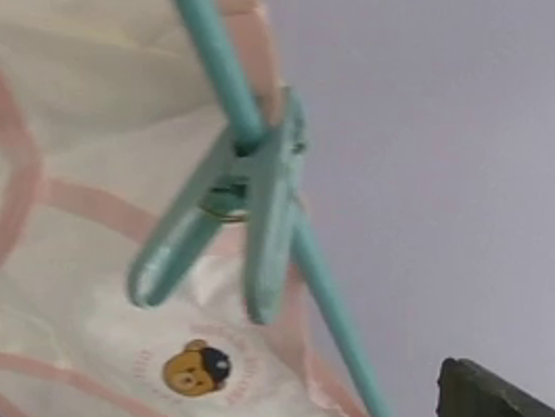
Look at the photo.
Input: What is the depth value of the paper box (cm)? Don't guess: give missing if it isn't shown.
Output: missing
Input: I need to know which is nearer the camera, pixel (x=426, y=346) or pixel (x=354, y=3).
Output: pixel (x=354, y=3)
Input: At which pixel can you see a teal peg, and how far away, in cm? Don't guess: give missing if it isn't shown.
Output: (x=235, y=208), 16.8 centimetres
